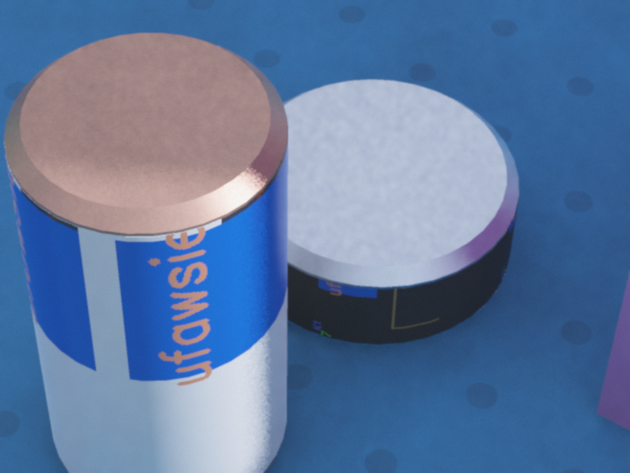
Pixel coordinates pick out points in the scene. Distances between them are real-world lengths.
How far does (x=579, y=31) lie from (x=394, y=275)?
16.2 cm

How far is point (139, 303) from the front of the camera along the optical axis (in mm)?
396

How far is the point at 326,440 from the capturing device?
0.486m

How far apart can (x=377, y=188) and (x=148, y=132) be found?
123 millimetres

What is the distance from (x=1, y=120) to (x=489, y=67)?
167mm

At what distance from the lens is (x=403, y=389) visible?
1.633ft

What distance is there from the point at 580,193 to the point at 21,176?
0.223 meters

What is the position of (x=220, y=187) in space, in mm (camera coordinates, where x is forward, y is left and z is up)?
(383, 21, 11)

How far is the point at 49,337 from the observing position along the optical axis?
0.425 meters

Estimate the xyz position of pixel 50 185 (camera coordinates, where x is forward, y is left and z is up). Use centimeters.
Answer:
(38.3, 5.9, 1.1)

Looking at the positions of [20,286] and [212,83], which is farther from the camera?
[20,286]

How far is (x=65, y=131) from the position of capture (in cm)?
39.4

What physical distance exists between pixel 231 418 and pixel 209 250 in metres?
0.068

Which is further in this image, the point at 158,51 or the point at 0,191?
the point at 0,191

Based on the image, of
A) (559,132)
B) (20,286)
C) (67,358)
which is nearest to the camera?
(67,358)

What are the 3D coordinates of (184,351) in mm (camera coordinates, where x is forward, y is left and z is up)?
(411, 31, -27)

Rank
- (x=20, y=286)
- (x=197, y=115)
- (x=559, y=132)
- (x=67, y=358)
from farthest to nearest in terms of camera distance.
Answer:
(x=559, y=132) > (x=20, y=286) > (x=67, y=358) > (x=197, y=115)

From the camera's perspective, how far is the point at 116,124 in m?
0.395

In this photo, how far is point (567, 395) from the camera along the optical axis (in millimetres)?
498

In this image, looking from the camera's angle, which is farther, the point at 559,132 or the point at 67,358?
the point at 559,132

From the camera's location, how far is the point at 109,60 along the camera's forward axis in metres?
0.410

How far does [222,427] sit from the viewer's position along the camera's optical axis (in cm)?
44.1

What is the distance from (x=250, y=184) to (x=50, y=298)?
6.0 centimetres
